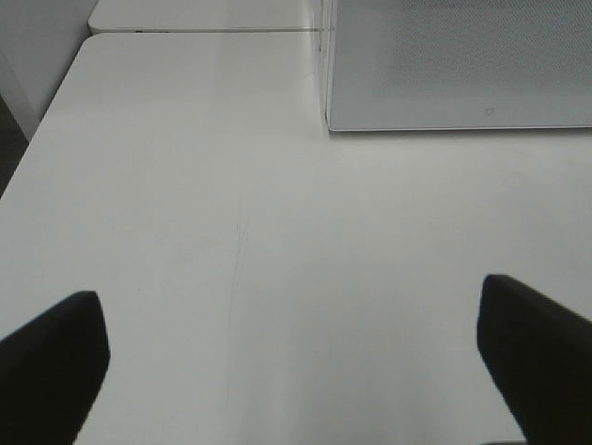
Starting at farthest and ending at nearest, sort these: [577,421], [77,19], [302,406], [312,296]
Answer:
[77,19], [312,296], [302,406], [577,421]

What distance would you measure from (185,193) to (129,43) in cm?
32.7

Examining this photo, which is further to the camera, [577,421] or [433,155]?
[433,155]

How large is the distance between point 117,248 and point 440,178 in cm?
33.6

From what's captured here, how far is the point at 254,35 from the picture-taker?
689 mm

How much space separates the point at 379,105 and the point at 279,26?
287 mm

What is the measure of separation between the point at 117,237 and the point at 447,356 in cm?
31.7

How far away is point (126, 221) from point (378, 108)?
29.1 cm

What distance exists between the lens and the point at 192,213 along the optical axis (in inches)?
18.59

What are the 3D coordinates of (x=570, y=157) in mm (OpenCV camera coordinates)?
(303, -72, 514)

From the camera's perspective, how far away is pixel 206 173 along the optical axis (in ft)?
1.666

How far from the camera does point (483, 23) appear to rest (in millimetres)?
437

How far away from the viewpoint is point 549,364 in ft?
0.312

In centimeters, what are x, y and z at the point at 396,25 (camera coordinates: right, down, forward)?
(9.4, -18.5, 43.3)

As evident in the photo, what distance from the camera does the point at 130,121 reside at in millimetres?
565

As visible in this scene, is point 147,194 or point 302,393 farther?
point 147,194

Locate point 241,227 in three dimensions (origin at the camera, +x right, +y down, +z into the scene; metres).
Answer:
(-0.054, 0.005, 0.460)

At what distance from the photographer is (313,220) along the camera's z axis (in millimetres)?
464

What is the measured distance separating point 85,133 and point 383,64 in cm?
35.5

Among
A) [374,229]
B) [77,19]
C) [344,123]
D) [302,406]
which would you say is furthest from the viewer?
[77,19]

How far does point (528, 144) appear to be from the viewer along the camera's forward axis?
528mm

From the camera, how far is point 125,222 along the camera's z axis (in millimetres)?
465

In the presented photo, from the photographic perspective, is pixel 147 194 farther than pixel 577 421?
Yes
